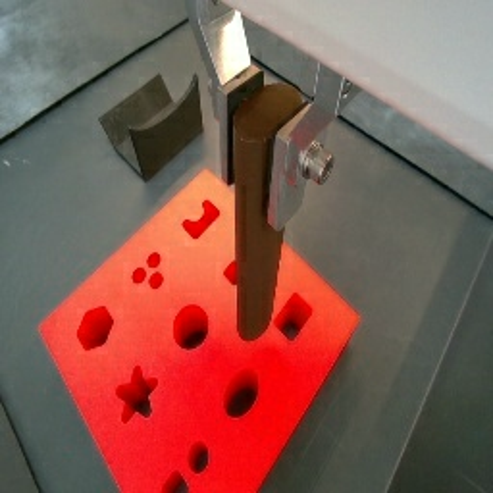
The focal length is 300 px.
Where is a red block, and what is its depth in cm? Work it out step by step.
Location: (172, 397)
Opposite edges: (104, 267), (282, 445)
Size in pixels = sqrt((282 - 104)**2 + (445 - 267)**2) = 252 px
Real size ~ 22.6 cm
Depth = focal length * real size / size in pixels = 300 * 22.6 / 252 = 26.9 cm
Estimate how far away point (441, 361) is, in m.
0.324
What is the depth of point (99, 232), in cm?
41.1
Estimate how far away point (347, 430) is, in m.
0.298
